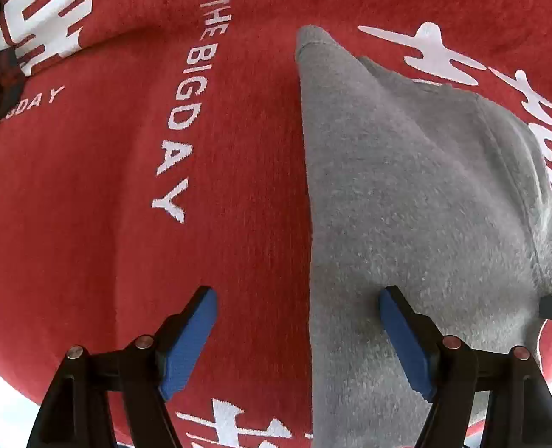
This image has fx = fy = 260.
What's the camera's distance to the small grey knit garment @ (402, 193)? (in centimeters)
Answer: That's 12.0 centimeters.
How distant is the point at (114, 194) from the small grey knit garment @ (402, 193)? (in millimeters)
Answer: Close to 219 millimeters.
